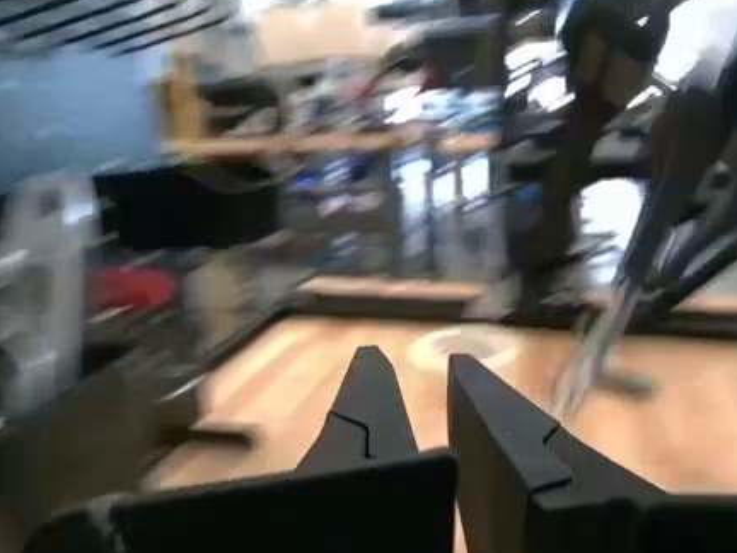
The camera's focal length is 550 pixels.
What's the depth to point (0, 74)? Round it. Answer in a sentence.
From the lens, point (0, 74) is about 33cm away.
Which has the larger distance to the camera, point (224, 340) or point (309, 140)? Answer in a sentence.
Between point (309, 140) and point (224, 340), the one that lies farther from the camera is point (309, 140).
Judging from the image, how far is point (667, 132) from point (0, 74)? Round it. Answer in a sentence.
The distance separating point (667, 132) and point (0, 74) is roughly 35cm.
